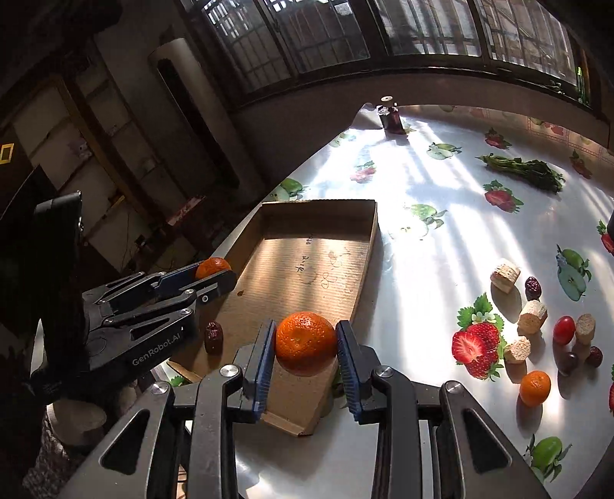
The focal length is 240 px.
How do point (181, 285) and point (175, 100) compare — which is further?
point (175, 100)

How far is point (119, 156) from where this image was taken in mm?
1255

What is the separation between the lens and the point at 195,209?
1373 millimetres

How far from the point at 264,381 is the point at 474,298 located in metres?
0.24

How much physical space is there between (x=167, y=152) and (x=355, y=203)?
1854 millimetres

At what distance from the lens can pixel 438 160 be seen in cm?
38.6

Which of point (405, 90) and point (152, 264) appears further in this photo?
point (152, 264)

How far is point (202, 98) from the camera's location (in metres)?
1.36

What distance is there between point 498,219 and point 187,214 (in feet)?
5.02

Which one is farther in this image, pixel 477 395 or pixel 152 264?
pixel 152 264

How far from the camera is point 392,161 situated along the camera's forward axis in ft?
1.42

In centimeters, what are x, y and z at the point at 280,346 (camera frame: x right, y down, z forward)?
(-1.1, 3.8, 10.5)

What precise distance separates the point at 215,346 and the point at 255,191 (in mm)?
1944

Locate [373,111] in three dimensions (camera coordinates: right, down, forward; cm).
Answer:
(21.3, -47.0, 58.7)

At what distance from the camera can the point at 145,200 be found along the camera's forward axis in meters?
1.56

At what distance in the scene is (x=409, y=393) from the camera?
64mm

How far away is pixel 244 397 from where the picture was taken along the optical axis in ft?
0.23
